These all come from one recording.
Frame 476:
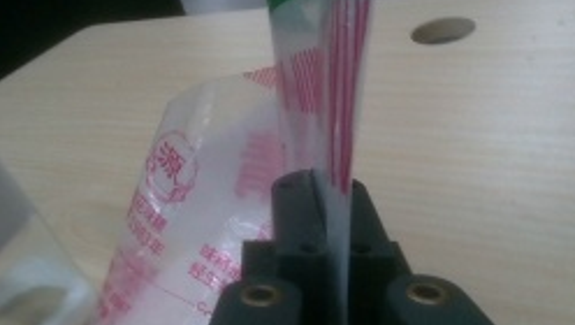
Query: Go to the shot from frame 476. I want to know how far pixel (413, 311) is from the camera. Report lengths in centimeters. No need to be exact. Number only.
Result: 7
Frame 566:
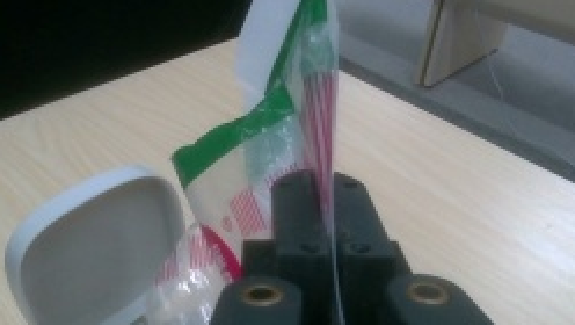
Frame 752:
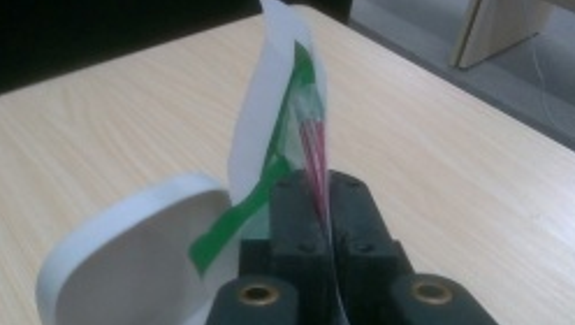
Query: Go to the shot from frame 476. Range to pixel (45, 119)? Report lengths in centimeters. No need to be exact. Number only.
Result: 49
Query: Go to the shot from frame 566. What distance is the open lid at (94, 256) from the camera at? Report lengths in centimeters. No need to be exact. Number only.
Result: 20
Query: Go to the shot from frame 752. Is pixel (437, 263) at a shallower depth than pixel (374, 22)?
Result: Yep.
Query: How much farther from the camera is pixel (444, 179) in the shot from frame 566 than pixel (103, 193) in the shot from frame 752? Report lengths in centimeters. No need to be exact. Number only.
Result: 10
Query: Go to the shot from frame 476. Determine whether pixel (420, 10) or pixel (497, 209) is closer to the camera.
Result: pixel (497, 209)
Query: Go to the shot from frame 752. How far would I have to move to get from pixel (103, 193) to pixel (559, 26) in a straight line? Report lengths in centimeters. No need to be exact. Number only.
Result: 234
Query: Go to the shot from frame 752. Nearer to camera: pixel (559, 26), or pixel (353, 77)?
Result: pixel (353, 77)
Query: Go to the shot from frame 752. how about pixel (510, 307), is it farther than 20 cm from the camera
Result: Yep.
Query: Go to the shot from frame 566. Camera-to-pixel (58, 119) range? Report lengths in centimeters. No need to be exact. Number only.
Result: 53
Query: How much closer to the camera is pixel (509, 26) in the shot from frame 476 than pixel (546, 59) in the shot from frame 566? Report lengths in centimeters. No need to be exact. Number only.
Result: 183
